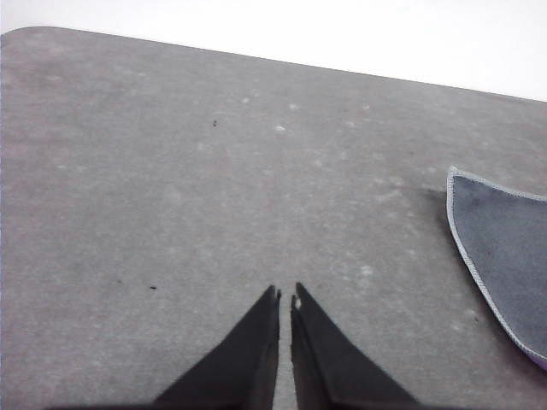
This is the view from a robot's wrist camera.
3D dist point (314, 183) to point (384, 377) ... 31.5 centimeters.
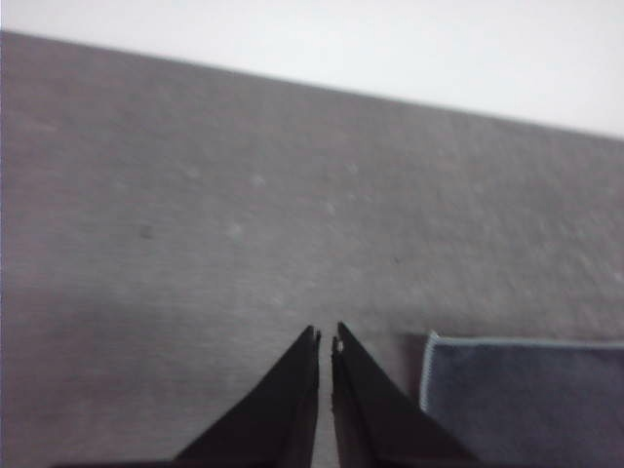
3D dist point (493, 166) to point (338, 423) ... 56.7 centimeters.
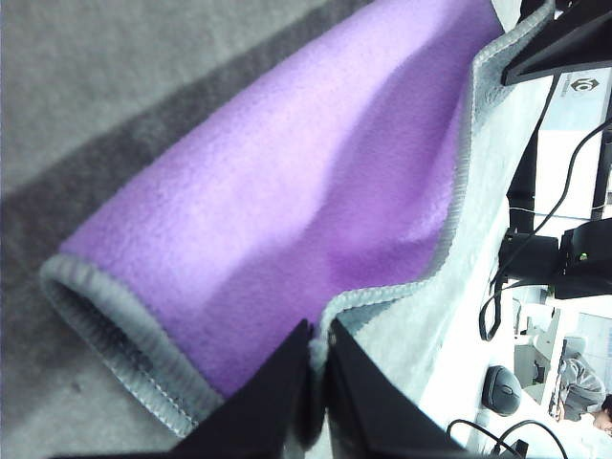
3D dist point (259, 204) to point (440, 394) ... 34.2 centimeters.
